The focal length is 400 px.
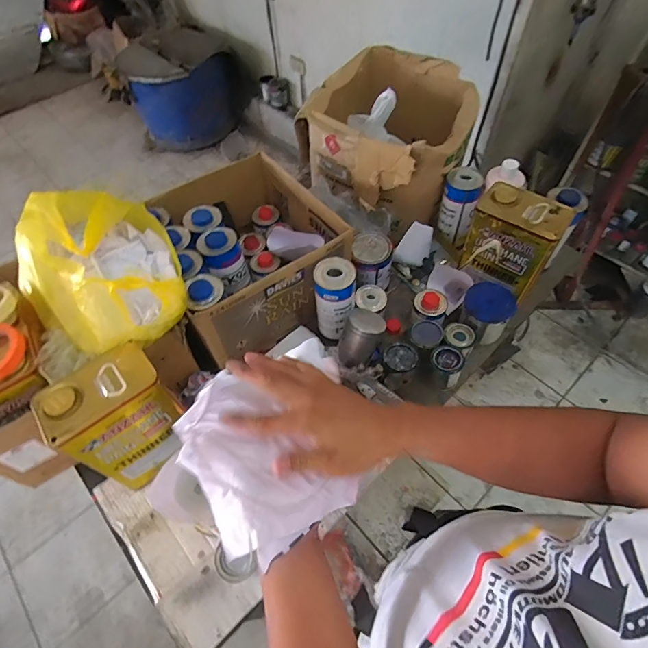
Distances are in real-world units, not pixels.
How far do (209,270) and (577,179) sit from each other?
1.67m

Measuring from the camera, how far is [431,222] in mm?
1035

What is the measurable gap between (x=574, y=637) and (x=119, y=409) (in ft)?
1.88

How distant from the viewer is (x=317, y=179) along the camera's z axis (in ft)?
3.48

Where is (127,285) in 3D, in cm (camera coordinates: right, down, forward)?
(-28.2, -5.5, 57.4)

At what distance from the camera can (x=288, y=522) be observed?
36.0 centimetres

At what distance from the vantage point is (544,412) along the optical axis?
0.40 meters

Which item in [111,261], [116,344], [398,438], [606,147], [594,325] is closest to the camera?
[398,438]

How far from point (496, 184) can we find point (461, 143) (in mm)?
179

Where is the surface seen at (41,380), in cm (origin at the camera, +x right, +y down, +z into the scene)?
(-43.9, 8.8, 62.2)

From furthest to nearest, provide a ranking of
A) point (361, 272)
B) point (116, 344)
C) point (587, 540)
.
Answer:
1. point (361, 272)
2. point (116, 344)
3. point (587, 540)

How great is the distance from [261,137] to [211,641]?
2.65 metres

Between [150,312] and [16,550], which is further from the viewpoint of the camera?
[16,550]

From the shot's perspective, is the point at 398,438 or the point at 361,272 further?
the point at 361,272

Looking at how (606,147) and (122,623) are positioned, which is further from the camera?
(606,147)

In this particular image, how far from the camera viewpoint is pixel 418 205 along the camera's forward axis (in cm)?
98.0

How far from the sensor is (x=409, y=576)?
38.8 cm

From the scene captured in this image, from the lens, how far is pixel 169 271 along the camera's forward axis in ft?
2.27

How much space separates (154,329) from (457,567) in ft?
1.75

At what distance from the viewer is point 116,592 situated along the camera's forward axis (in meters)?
1.23

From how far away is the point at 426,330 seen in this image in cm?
86.1

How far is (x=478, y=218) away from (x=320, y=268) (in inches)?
13.41

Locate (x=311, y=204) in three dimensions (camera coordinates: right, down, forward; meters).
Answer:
(-0.029, -0.272, 0.909)
